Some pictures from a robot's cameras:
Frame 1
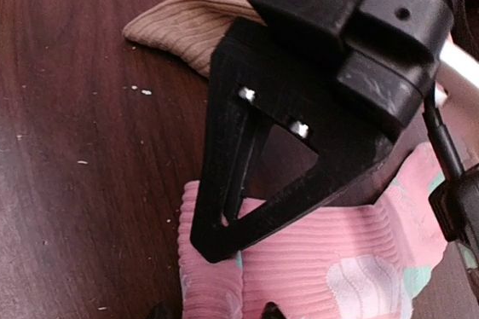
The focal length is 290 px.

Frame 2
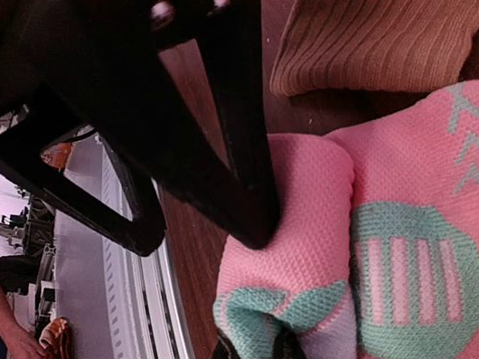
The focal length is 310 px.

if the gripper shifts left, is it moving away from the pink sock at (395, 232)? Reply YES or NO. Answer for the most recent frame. YES
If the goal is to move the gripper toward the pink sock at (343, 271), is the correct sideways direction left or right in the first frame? right
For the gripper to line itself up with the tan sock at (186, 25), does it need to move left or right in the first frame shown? left
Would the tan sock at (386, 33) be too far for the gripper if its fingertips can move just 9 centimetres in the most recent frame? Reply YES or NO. YES
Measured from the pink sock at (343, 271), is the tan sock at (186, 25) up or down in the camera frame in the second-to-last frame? up
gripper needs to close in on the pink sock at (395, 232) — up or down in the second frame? up
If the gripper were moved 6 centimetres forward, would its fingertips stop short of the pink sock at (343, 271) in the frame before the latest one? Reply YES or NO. NO
